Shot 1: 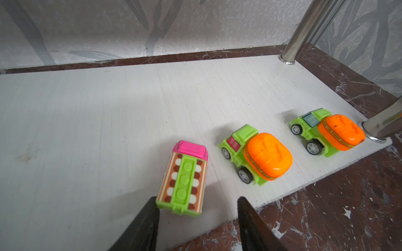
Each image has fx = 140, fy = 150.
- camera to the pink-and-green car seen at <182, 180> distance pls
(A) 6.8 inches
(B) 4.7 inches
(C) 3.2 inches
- C
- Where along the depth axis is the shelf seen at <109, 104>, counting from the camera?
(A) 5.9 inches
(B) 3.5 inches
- A
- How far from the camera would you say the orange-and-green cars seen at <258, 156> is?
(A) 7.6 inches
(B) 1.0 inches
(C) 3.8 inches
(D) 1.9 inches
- C
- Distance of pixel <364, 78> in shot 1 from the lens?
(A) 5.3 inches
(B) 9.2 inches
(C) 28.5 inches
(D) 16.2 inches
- D
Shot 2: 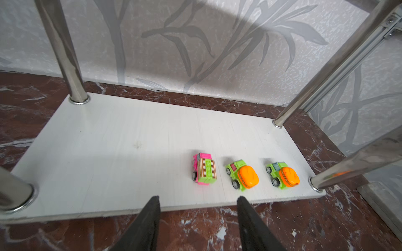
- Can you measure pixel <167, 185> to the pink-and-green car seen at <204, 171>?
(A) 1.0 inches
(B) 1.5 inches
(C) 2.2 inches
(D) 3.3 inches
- C
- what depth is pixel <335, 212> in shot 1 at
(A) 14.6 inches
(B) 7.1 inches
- B
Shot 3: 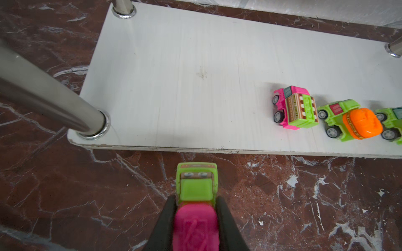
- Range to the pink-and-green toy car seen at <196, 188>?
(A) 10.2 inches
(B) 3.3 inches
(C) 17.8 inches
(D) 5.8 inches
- B
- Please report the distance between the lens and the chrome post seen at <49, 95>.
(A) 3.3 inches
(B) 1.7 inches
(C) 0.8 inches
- A
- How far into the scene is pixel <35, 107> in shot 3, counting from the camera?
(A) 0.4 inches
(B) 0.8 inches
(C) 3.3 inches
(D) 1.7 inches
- C
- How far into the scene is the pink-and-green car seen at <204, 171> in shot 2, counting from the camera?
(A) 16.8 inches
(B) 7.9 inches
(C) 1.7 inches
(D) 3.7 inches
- B
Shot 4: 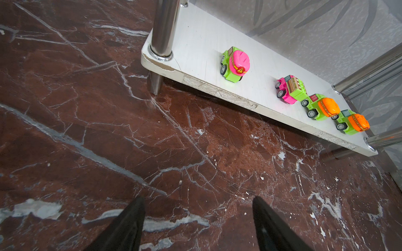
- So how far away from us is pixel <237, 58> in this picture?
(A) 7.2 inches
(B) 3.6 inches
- A
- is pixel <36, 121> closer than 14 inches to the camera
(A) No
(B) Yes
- B
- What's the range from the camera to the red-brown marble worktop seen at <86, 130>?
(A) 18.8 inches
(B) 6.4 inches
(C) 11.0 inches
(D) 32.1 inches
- B
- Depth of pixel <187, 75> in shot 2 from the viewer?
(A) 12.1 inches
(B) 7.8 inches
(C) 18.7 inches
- C
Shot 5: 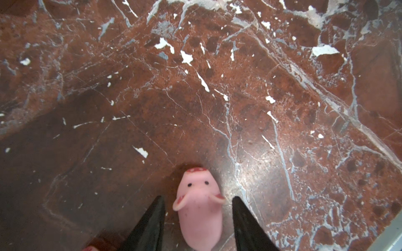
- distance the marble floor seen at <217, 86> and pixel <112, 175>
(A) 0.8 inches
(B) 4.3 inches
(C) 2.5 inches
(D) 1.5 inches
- B
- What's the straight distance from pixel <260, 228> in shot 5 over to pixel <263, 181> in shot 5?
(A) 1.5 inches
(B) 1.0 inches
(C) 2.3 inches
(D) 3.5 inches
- C
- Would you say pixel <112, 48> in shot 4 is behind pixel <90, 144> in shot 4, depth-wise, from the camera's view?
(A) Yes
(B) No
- A
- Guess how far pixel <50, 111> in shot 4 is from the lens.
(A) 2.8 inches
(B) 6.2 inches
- B
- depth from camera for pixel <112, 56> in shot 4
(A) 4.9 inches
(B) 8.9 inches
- B
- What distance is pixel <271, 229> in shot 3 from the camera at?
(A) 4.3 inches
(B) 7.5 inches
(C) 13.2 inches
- B
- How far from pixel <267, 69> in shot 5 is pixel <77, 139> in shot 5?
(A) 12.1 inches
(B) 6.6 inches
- B
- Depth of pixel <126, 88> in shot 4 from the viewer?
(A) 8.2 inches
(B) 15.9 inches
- A
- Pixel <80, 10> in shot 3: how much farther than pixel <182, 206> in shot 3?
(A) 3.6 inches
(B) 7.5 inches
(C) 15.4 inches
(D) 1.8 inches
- B
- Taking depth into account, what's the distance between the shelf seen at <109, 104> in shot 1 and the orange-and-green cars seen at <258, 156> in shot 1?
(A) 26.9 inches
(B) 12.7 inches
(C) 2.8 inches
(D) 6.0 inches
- D
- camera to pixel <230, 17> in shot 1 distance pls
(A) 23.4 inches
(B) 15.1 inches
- B
